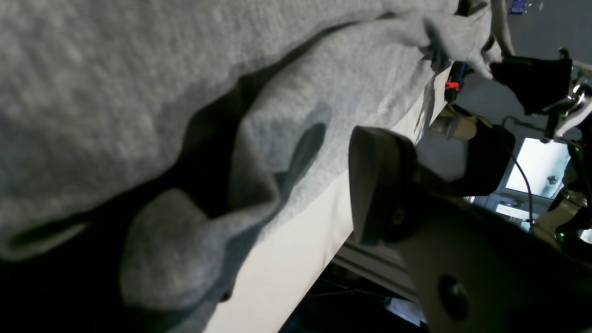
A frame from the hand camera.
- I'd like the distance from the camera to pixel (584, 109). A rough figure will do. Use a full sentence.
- Seen from the camera, pixel (584, 109) lies at a depth of 39 cm.
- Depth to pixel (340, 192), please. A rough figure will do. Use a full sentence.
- Seen from the camera, pixel (340, 192) lies at a depth of 26 cm.
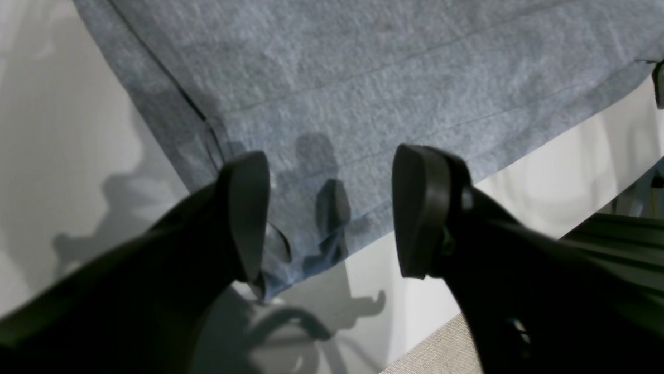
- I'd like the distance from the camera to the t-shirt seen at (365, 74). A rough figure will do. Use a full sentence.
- Seen from the camera, the t-shirt seen at (365, 74) lies at a depth of 21 cm.
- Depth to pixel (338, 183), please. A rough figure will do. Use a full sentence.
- Seen from the camera, pixel (338, 183) lies at a depth of 20 cm.
